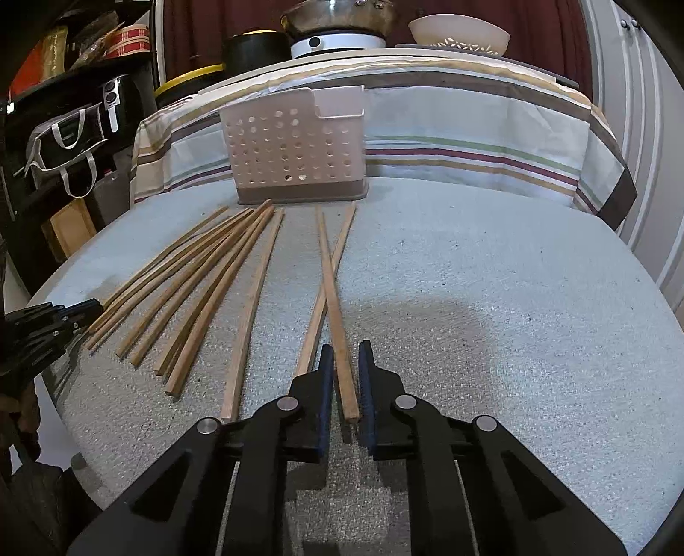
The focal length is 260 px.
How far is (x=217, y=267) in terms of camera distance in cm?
21.8

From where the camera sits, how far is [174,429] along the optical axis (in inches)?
4.18

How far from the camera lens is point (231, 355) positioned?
14.4cm

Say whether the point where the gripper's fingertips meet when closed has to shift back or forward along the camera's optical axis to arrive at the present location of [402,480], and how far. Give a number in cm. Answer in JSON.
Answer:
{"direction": "back", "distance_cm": 4.2}

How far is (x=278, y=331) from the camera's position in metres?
0.158

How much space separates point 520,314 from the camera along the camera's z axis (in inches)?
5.88

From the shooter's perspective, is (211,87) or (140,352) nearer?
(140,352)

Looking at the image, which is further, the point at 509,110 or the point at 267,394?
the point at 509,110

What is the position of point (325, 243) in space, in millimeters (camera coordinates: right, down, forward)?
(-17, -39, 225)

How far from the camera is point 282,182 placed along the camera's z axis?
0.312 metres

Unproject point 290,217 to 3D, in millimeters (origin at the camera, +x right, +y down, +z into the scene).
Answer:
(-62, -80, 285)

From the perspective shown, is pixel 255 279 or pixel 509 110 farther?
pixel 509 110

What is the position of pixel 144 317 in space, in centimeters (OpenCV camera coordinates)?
(-16.5, 2.4, 16.8)

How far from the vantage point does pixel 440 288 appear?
0.578 ft

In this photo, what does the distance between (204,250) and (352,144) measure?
20.3 cm

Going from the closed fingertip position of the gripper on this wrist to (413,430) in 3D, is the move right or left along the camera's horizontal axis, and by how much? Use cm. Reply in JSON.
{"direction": "right", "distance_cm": 1.9}

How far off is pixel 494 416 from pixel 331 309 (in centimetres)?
11.4

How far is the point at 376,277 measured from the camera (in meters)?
0.190

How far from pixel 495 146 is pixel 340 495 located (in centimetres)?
51.3

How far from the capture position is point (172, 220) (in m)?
0.334

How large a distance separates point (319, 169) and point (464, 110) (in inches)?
11.36

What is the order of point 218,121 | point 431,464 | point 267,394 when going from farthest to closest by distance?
1. point 218,121
2. point 267,394
3. point 431,464

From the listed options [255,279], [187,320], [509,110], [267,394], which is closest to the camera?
[267,394]

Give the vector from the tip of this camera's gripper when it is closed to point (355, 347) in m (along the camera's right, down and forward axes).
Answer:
(0.005, -0.004, 0.015)

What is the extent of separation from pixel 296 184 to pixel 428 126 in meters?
0.268

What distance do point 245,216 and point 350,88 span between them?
0.214 m

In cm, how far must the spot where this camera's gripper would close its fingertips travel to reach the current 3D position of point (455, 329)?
6.9
